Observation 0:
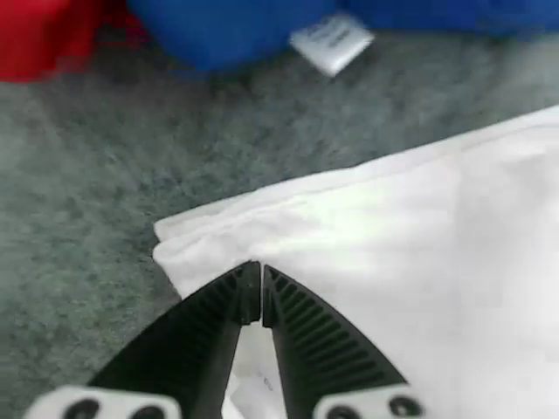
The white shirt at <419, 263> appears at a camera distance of 0.142 m.
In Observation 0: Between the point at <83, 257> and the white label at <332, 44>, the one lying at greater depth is the point at <83, 257>.
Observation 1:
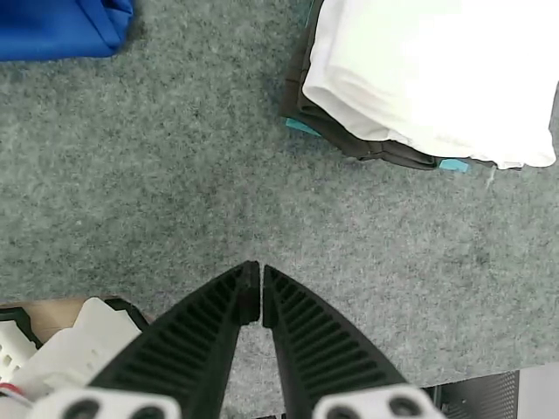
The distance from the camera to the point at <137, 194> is 0.223 m.
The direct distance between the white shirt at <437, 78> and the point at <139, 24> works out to 0.156 m.
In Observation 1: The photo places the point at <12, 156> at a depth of 0.202 m.
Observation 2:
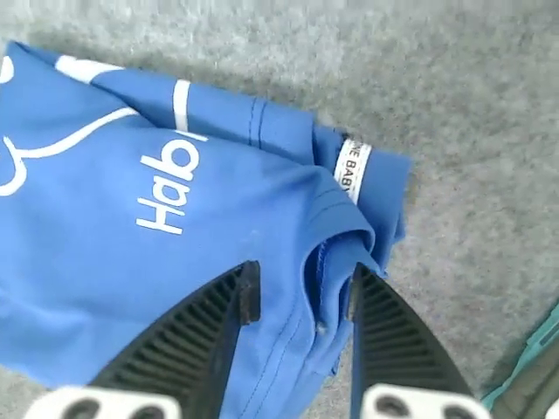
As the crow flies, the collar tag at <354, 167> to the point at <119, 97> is 0.097 m.
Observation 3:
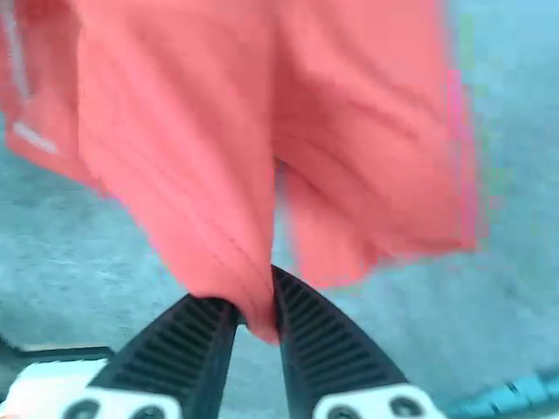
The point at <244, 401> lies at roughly 0.283 m from the camera.
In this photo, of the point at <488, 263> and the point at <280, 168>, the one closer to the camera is the point at <280, 168>.
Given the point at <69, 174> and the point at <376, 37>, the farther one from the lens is the point at <69, 174>.
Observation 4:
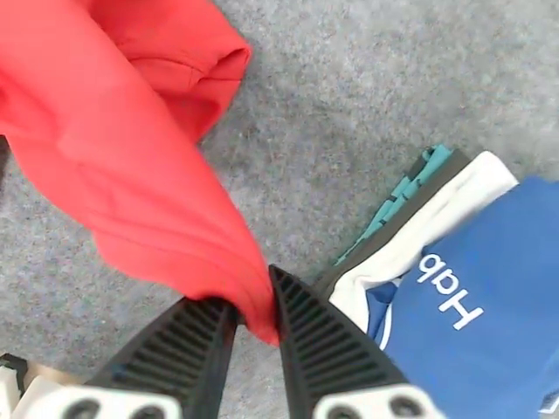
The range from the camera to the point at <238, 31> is 0.248 m.
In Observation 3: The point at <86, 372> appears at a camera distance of 0.254 m.
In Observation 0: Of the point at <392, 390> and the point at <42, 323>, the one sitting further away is the point at <42, 323>.
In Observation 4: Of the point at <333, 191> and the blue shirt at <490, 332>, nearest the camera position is the blue shirt at <490, 332>.
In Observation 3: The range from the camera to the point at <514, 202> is 0.232 m.
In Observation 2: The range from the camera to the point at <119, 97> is 0.153 m.
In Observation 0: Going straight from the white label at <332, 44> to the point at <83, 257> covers 0.108 m.
